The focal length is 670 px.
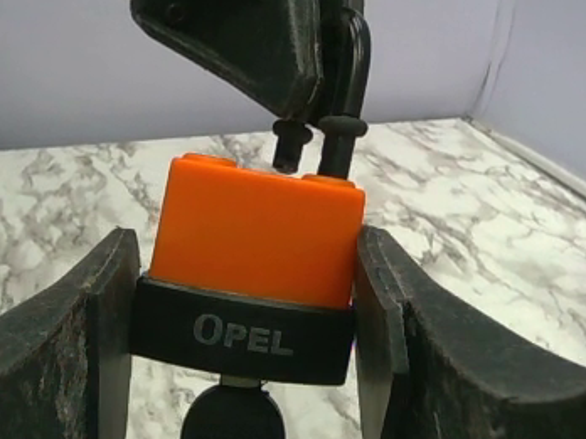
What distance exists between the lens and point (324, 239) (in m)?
0.135

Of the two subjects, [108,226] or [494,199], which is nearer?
[108,226]

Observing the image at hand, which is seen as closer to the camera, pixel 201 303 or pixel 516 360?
pixel 516 360

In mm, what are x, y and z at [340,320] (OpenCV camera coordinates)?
(10, 20, 136)

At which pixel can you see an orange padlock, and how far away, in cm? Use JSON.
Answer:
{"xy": [256, 236], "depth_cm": 13.4}

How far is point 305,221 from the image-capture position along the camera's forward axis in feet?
0.441

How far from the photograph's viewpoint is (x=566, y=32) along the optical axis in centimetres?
80.5

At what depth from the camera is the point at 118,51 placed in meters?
0.753

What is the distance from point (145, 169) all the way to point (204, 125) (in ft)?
0.465

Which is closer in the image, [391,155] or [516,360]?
[516,360]

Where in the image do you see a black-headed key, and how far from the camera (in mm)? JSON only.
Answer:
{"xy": [231, 436], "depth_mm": 144}

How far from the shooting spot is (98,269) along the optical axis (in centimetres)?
11.5

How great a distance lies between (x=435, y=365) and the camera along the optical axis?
79 millimetres

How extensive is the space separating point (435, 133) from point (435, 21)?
6.05 inches

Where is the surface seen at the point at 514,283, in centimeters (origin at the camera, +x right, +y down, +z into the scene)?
(19.9, 5.6, 60.7)

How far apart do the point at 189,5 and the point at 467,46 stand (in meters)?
0.799

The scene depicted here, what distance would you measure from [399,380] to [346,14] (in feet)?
0.343

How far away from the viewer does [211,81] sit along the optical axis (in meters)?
0.809

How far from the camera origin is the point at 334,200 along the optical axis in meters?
0.135
